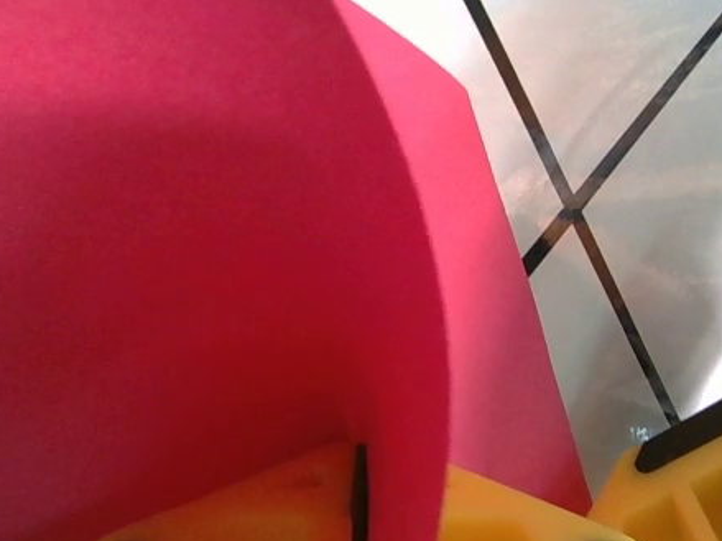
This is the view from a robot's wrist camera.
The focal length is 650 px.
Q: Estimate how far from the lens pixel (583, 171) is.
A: Maybe 13.2 centimeters.
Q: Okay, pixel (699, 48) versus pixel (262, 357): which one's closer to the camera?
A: That's pixel (262, 357).
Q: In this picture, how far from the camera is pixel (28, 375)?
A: The depth is 7.1 centimeters.
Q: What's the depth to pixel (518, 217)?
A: Looks like 12.0 centimeters.
